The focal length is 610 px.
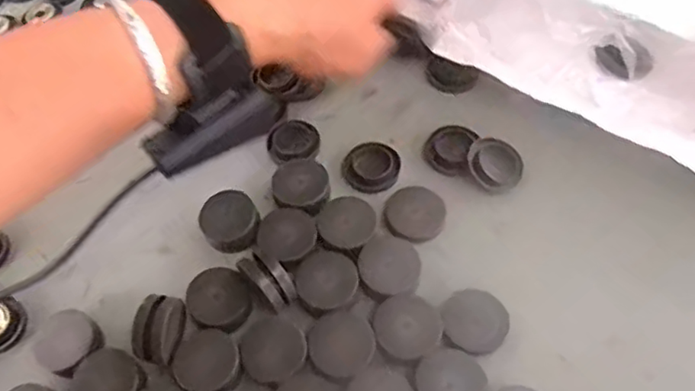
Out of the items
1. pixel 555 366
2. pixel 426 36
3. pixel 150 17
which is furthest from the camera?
pixel 426 36

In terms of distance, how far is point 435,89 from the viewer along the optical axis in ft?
1.289

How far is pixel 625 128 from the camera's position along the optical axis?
35.4 centimetres

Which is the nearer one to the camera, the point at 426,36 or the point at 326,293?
the point at 326,293

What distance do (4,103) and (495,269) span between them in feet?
0.821

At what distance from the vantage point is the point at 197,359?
0.298 meters

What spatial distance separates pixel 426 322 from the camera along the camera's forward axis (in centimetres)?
30.3

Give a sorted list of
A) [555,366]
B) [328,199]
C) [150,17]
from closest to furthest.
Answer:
[150,17] → [555,366] → [328,199]

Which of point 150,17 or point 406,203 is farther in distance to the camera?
point 406,203

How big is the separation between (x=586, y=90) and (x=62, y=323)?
328 mm

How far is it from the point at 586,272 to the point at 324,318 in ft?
0.468

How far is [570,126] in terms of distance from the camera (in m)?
0.355

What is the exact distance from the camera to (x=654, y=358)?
31.5 cm

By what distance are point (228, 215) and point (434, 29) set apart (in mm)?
177

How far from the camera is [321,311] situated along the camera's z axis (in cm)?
31.0

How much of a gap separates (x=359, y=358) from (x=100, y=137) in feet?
0.522

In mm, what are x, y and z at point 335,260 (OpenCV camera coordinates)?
(-7, 35, 324)

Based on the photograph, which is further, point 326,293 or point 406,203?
point 406,203

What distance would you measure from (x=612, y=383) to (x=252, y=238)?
0.196 m

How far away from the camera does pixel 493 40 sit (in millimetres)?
387

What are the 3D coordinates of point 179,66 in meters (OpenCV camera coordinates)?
(-0.076, -0.058, 0.269)

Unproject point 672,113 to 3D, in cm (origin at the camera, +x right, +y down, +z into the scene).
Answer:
(18.7, -4.7, 37.0)

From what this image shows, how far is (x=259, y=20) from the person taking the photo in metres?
0.292
